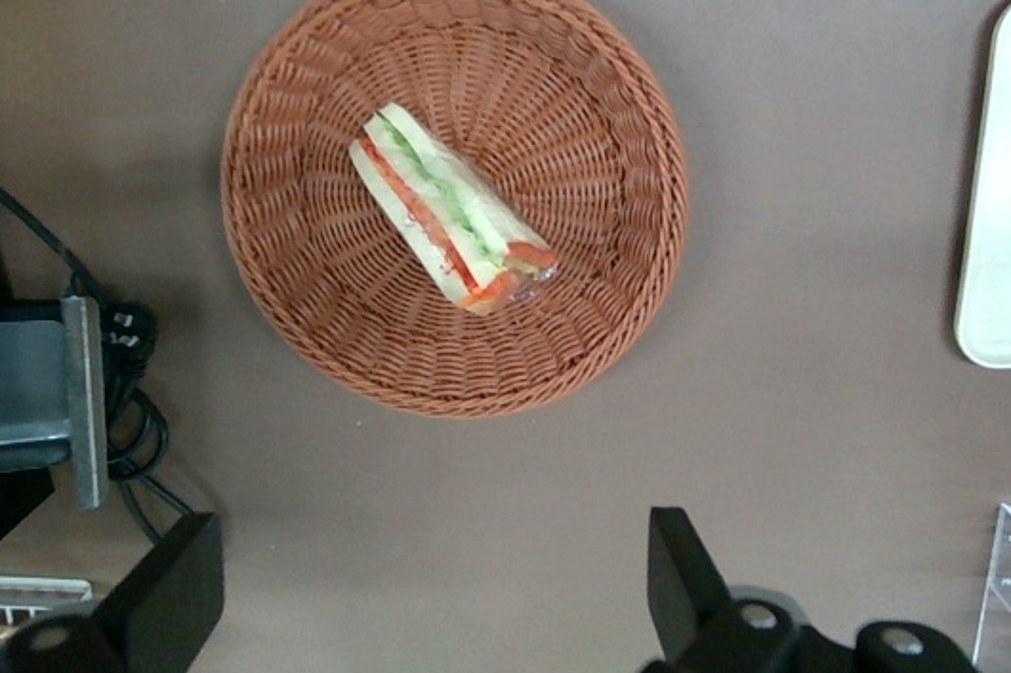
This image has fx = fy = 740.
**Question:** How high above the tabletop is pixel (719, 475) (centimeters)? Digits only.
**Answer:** 0.0

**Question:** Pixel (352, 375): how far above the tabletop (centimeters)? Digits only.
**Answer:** 5.3

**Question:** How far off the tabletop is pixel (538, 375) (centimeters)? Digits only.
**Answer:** 4.2

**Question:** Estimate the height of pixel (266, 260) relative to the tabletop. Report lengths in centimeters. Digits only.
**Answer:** 4.4

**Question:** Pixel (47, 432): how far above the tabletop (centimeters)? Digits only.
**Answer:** 5.0

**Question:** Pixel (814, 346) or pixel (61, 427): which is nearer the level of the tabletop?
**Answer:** pixel (814, 346)

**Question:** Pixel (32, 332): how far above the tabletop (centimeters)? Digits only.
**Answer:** 5.4

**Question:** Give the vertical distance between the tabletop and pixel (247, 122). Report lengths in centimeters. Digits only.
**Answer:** 5.3

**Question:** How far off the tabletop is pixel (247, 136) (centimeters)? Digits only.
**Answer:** 5.2

